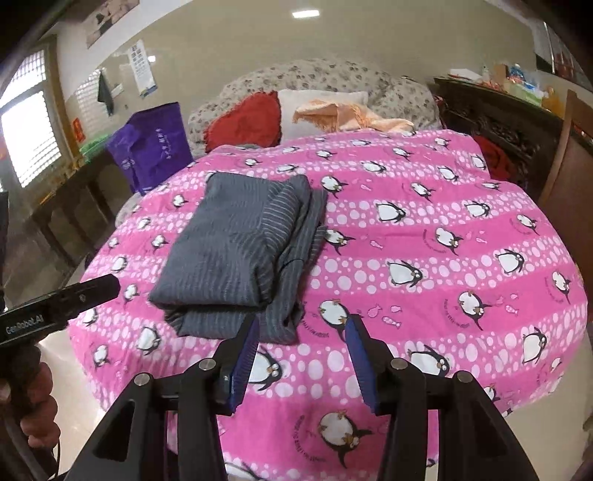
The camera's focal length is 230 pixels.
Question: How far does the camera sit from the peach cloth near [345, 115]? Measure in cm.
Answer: Around 72.4 centimetres.

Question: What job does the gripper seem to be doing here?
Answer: Folding a grey cloth

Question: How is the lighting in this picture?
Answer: The room is fairly well lit, with bright daylight coming through the window on the left.

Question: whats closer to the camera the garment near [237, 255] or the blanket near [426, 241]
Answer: The garment is closer.

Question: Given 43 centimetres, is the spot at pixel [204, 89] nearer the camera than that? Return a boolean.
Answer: False

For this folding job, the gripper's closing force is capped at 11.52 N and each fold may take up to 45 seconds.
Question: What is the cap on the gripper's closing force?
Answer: The closing force is capped at 11.52 N.

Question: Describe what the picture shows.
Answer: Black gripper jaws point toward a dark grey striped cloth lying on a pink penguin-print cover, with a floral sofa and wooden furniture behind.

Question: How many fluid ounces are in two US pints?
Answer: Two US pints are 32 US fluid ounces.

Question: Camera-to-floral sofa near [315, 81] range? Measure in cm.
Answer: It's 83.6 centimetres away.

